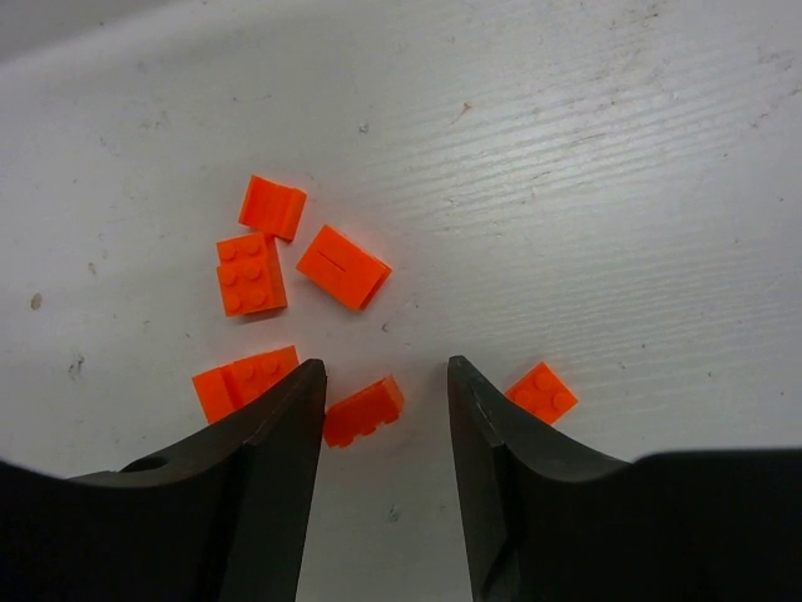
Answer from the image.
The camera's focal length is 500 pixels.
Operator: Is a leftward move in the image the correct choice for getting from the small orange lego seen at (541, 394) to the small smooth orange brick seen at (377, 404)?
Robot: Yes.
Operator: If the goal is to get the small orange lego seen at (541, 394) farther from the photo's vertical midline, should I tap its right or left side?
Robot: Left.
